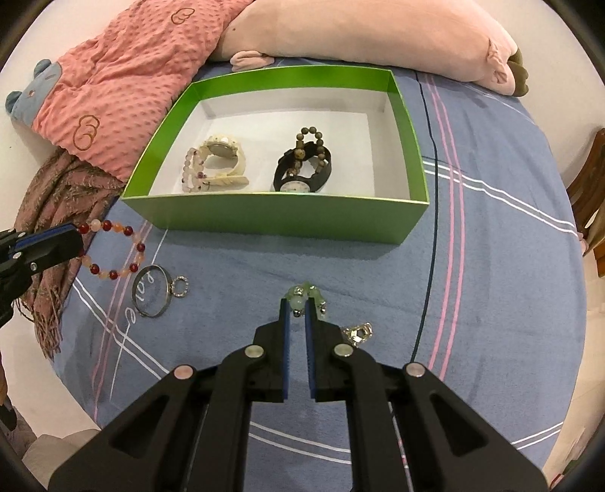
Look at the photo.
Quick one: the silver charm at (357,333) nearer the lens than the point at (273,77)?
Yes
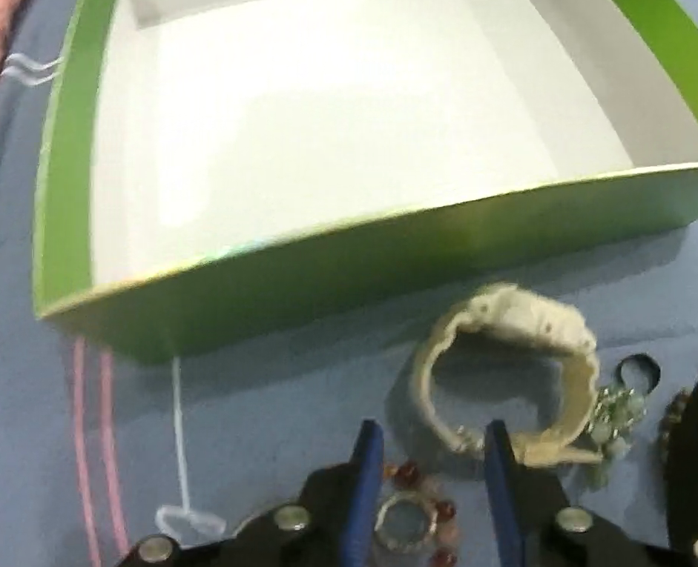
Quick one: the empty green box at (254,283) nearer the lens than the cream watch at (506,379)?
Yes
